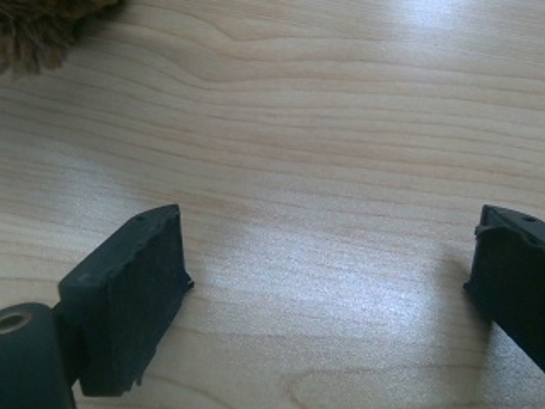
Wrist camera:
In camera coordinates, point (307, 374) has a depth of 9 cm.
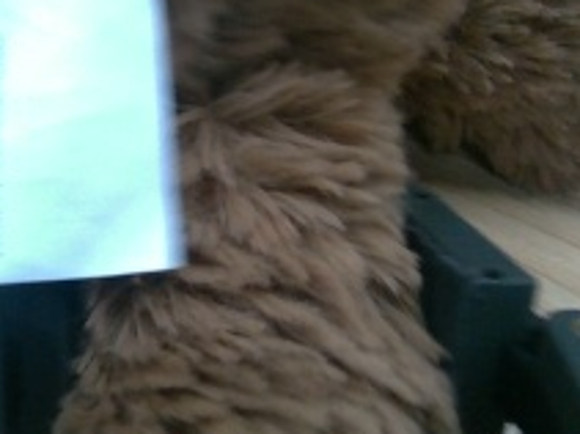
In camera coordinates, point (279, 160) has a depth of 8 cm.
